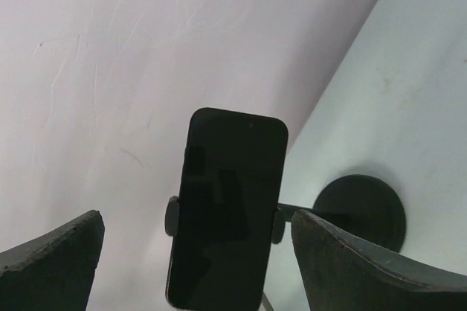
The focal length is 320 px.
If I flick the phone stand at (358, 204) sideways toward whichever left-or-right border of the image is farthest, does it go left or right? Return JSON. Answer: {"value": "left"}
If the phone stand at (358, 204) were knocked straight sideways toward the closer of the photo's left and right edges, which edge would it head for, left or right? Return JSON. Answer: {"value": "right"}
